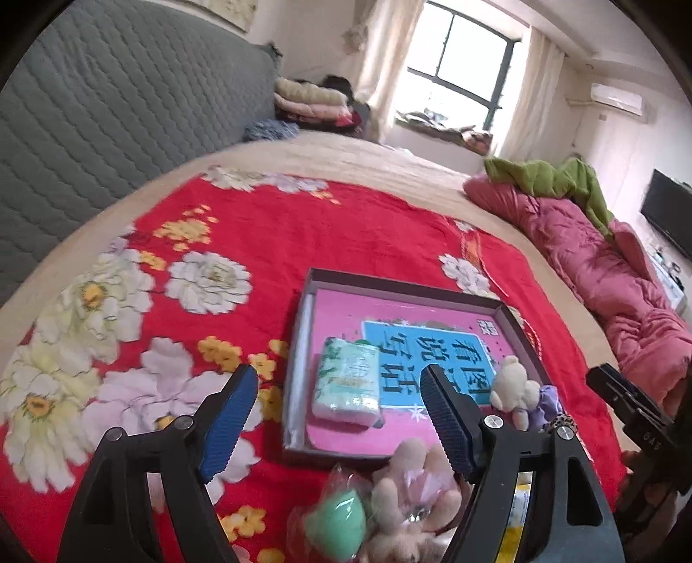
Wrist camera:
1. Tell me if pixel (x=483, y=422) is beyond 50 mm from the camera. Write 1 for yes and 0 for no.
1
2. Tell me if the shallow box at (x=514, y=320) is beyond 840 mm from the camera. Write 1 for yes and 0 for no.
0
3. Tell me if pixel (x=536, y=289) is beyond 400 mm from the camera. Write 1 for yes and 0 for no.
1
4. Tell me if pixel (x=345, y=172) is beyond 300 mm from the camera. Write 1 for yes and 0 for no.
1
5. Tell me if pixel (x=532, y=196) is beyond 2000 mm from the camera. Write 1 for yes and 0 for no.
0
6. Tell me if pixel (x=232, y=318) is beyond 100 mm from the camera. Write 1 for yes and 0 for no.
1
